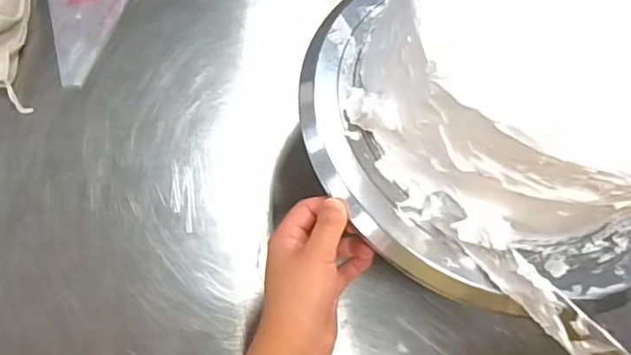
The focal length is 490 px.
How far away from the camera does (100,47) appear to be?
1.666ft

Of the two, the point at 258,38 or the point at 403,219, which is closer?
the point at 403,219

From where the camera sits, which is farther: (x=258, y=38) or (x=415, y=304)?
(x=258, y=38)

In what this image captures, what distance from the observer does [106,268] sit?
437 mm

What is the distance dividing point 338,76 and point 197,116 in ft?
0.601

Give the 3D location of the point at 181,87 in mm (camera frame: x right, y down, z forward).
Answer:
(-147, -98, 515)

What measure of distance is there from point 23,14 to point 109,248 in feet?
0.918

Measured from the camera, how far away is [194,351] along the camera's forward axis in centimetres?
42.5

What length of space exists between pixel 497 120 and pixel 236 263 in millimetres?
269

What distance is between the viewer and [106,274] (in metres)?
0.436

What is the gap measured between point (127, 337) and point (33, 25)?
1.165ft

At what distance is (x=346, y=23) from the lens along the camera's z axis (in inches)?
16.23

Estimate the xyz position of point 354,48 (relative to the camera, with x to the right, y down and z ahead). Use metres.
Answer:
(0.030, -0.106, 0.406)

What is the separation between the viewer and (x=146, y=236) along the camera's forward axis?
0.455m

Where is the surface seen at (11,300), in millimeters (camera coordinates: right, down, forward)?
(-273, 113, 411)

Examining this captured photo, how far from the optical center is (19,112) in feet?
1.511

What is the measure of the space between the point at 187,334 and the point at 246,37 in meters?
0.326

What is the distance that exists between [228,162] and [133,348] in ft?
0.630

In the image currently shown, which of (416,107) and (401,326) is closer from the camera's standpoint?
(416,107)

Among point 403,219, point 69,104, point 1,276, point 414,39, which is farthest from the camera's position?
point 69,104

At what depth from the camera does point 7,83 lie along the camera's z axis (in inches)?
18.00

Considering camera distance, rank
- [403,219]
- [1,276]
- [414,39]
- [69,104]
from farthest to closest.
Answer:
1. [69,104]
2. [1,276]
3. [403,219]
4. [414,39]

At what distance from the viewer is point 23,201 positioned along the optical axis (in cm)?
44.0
